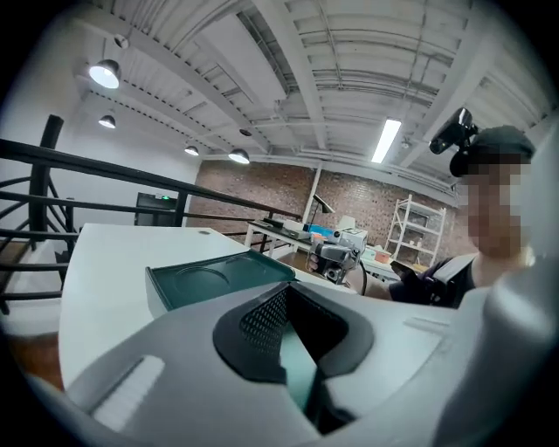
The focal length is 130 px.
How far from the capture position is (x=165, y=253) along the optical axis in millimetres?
303

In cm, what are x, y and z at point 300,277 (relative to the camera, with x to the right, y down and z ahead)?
(6.3, 18.8, 42.6)

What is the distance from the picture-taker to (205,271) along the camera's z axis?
0.988ft

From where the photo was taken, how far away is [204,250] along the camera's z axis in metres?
0.44

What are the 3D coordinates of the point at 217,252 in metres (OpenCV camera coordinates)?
(-0.241, 0.115, 0.457)

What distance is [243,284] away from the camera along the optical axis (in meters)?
0.30

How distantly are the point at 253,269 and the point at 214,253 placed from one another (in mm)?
164

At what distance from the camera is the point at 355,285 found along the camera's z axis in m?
0.28

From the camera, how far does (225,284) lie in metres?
0.28

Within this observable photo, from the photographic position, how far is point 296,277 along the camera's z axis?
0.42 m

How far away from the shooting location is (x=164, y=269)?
229 mm

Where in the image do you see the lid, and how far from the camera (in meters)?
(205, 284), 0.254 meters
